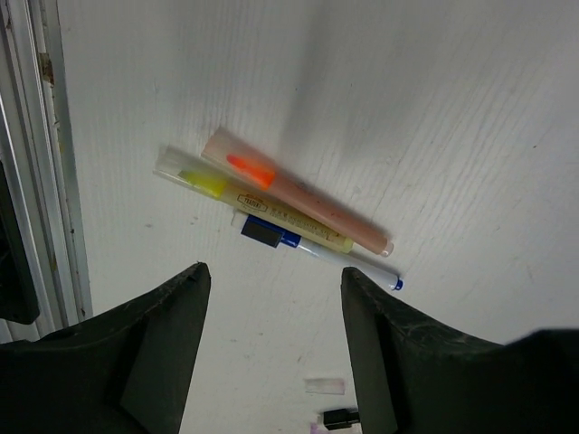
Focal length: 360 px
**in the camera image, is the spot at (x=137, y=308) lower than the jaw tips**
Yes.

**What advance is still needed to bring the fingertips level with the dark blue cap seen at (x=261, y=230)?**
Close to 0.043 metres.

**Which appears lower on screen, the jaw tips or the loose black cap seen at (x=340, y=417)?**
In the 2D image, the loose black cap seen at (x=340, y=417) appears lower than the jaw tips.

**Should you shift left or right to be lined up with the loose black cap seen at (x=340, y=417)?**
My answer: right.

